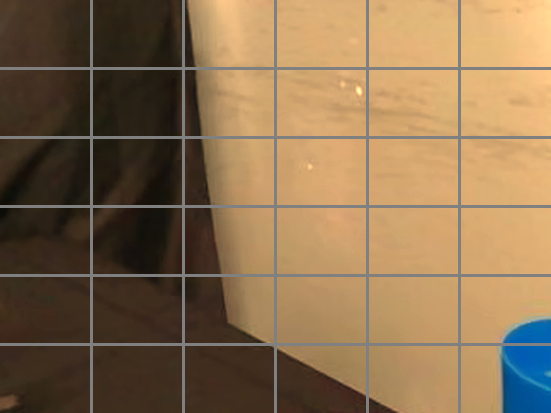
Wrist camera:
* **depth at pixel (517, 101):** 694 mm
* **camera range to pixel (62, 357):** 603 mm
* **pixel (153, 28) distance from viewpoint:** 924 mm
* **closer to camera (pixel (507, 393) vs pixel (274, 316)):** Pixel (507, 393)
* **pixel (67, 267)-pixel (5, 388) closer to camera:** Pixel (5, 388)
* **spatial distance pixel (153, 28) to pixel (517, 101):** 488 mm
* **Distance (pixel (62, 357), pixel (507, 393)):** 457 mm
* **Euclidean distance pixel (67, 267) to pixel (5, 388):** 255 mm
